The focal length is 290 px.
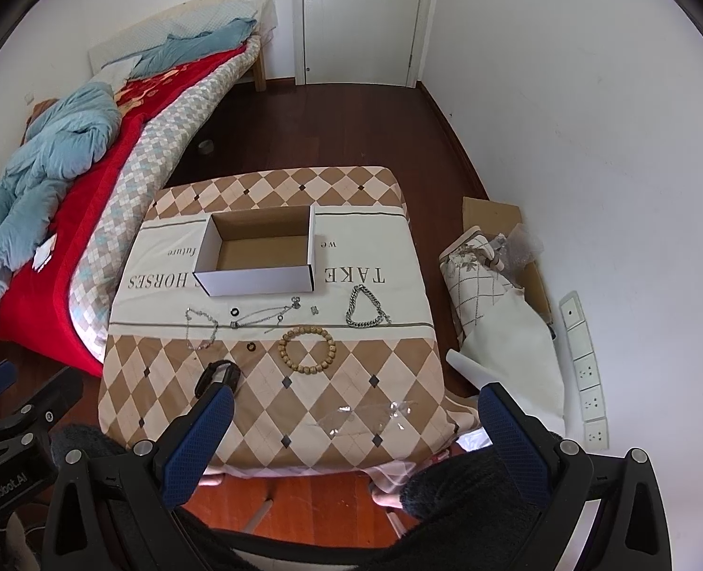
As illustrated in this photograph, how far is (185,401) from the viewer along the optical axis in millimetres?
357

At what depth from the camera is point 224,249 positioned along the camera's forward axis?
0.493 metres

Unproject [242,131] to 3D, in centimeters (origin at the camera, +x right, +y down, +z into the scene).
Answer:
(-65.9, -94.5, 150.6)

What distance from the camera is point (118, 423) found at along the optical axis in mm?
322

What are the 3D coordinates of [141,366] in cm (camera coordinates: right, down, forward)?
(-34.7, 12.7, 37.6)

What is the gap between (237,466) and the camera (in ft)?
1.056

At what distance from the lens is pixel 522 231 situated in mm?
815

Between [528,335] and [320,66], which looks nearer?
[528,335]

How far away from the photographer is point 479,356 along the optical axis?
26.97 inches

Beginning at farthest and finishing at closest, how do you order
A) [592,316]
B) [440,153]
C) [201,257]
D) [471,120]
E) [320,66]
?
[320,66]
[440,153]
[471,120]
[592,316]
[201,257]

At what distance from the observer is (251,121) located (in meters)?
1.570

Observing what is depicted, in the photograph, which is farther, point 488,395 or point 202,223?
point 202,223

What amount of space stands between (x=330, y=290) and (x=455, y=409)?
0.877ft

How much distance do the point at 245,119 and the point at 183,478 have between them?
201.1 cm

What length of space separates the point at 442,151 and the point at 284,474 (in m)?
1.628

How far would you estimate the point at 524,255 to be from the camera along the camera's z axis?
82.3 centimetres

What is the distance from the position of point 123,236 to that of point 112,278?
0.107 metres

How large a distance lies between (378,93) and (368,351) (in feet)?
6.850

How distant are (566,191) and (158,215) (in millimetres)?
1075

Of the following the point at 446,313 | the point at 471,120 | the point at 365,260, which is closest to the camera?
the point at 365,260

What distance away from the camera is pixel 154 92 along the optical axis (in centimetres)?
94.5

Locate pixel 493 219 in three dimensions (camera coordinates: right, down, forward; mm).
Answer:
(464, -222, 862)
